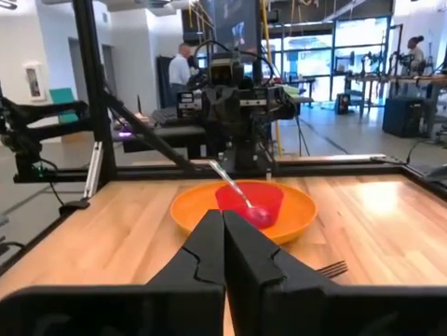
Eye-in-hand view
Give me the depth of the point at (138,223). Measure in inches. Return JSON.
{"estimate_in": 21.3}
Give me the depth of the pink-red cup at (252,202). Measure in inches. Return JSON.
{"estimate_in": 21.8}
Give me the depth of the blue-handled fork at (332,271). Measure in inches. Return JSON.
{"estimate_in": 15.7}
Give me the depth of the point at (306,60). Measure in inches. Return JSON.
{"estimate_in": 210.3}
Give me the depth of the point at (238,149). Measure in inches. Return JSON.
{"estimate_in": 29.8}
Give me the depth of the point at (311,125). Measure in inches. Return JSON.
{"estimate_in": 202.5}
